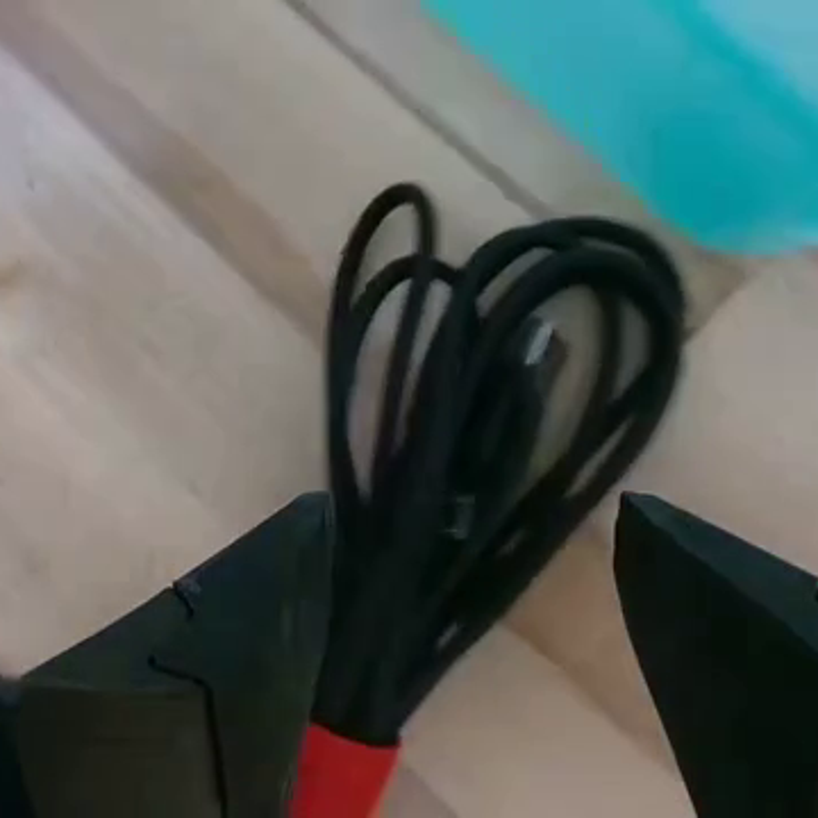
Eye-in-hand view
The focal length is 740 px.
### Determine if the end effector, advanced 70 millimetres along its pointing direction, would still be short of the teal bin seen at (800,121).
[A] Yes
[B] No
[B]

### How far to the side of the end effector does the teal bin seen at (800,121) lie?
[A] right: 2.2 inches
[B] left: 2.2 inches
[A]

